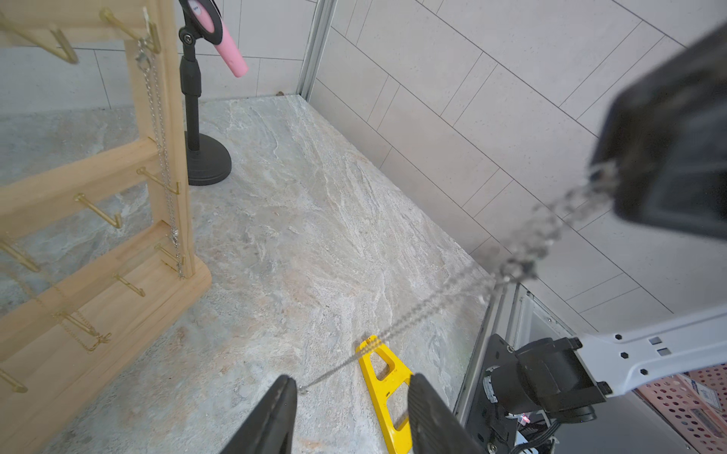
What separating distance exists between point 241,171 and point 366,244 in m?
0.259

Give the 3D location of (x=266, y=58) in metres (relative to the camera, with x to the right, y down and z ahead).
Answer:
(-0.204, -0.395, 0.596)

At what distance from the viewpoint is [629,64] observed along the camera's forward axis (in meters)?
0.387

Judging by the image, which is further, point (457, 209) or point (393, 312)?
point (457, 209)

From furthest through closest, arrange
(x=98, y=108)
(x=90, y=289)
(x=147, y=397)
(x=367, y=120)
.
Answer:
(x=367, y=120), (x=98, y=108), (x=147, y=397), (x=90, y=289)

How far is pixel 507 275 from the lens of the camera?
60.5cm

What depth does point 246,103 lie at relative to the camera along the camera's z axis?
0.578 meters

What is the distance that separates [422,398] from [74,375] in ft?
1.021

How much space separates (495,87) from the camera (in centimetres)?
49.4

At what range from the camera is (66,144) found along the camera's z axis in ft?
1.144

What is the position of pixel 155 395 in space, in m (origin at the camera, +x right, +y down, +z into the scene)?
(-0.193, 0.144, 0.247)

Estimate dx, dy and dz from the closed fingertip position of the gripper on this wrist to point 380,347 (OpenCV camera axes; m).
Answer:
(0.039, 0.096, 0.266)

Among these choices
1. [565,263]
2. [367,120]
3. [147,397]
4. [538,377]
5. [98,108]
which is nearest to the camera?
[147,397]

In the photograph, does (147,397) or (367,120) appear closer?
(147,397)

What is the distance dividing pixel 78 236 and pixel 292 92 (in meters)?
0.591

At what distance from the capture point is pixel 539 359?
1.052 feet

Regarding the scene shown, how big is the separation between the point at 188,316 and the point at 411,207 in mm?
489

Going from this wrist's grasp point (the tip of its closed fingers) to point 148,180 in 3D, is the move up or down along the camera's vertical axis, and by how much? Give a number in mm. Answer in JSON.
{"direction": "up", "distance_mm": 91}

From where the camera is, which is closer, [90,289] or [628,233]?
[90,289]

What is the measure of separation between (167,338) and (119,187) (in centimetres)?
17.6

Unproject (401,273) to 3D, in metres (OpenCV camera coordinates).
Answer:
(0.090, 0.064, 0.480)

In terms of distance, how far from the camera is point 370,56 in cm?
60.4

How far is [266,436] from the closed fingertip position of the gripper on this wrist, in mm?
37

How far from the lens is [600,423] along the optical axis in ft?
1.489

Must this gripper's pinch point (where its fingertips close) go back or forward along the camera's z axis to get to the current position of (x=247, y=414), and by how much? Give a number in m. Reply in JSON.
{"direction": "forward", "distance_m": 0.173}

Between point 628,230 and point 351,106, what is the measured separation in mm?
636

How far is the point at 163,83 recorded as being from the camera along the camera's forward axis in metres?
0.149
